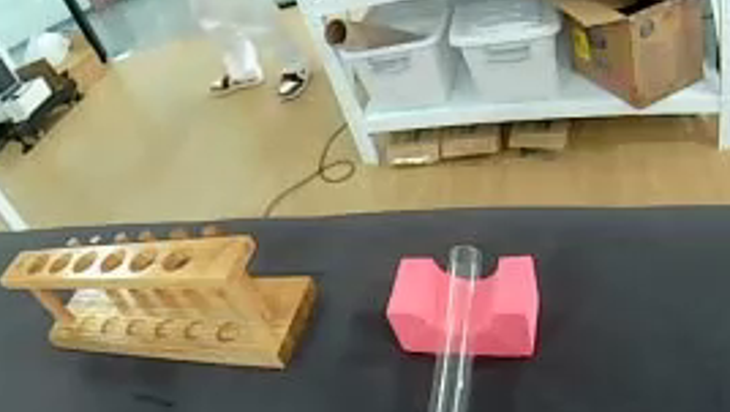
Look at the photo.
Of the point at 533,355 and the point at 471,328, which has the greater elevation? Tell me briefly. The one that's higher is the point at 471,328.
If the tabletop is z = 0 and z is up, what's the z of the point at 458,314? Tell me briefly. Measured up from the tabletop, the point at 458,314 is at 3.1 centimeters.
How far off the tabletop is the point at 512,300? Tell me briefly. The point at 512,300 is 3.9 centimeters above the tabletop.
